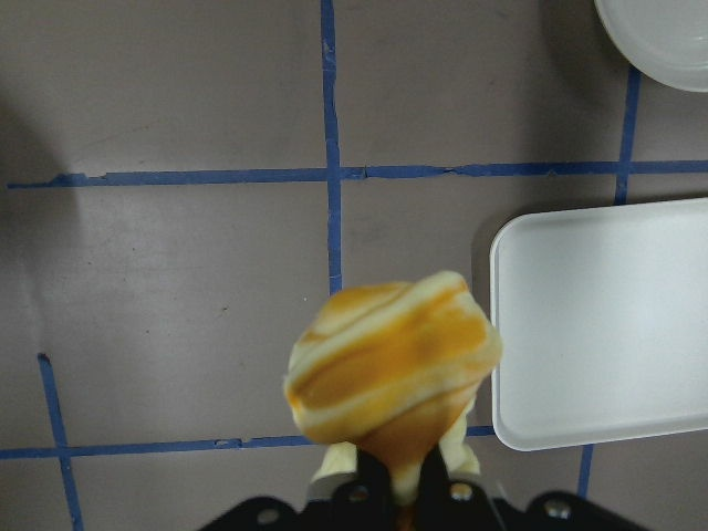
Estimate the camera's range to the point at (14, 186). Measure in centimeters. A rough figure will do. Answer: 39
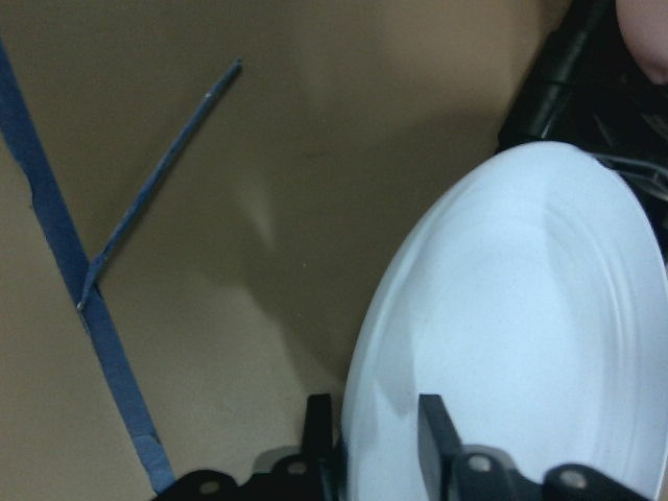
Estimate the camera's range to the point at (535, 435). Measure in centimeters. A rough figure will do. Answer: 21
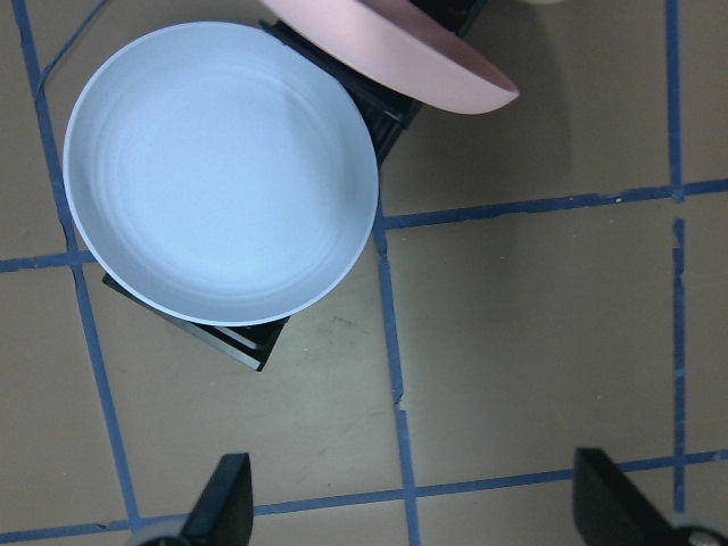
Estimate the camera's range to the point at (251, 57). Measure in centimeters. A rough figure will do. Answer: 36
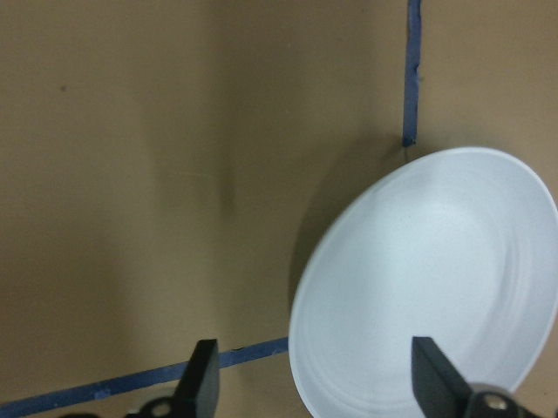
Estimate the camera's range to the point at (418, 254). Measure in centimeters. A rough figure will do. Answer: 26
